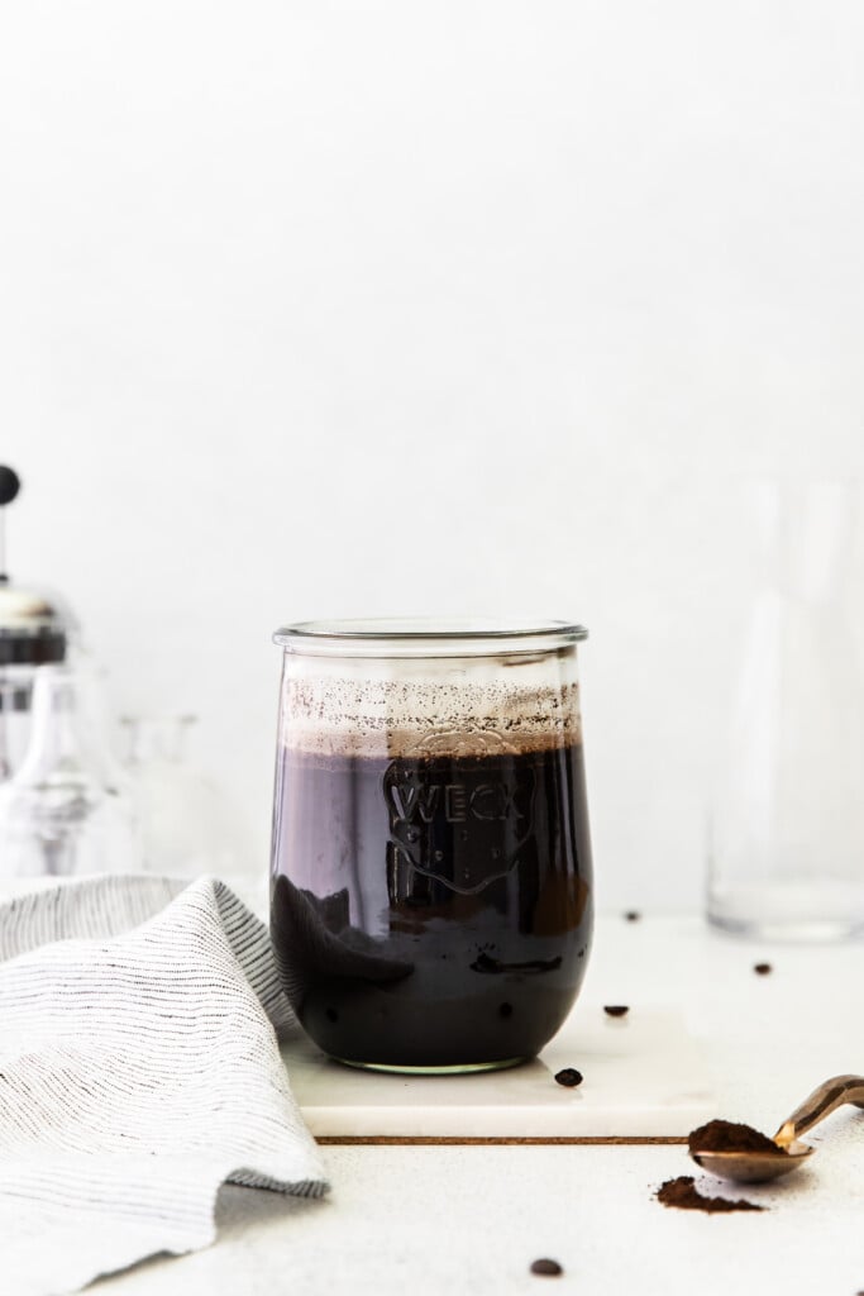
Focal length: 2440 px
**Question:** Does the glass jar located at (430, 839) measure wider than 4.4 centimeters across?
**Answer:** Yep

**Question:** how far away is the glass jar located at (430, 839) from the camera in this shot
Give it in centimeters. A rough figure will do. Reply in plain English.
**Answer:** In camera coordinates, the glass jar located at (430, 839) has a depth of 81 centimeters.

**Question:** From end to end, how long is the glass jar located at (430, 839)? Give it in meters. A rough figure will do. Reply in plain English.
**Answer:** The longest side of the glass jar located at (430, 839) is approximately 0.15 meters.

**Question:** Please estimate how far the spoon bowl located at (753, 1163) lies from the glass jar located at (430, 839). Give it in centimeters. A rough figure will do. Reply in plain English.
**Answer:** The spoon bowl located at (753, 1163) and the glass jar located at (430, 839) are 15 centimeters apart.

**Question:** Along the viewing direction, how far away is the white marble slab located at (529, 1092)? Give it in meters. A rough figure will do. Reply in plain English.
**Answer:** The white marble slab located at (529, 1092) lies at roughly 0.82 meters from the camera.

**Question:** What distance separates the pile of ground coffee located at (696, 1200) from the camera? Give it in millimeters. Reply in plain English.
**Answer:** Measured from the camera, the pile of ground coffee located at (696, 1200) is 742 millimeters away.

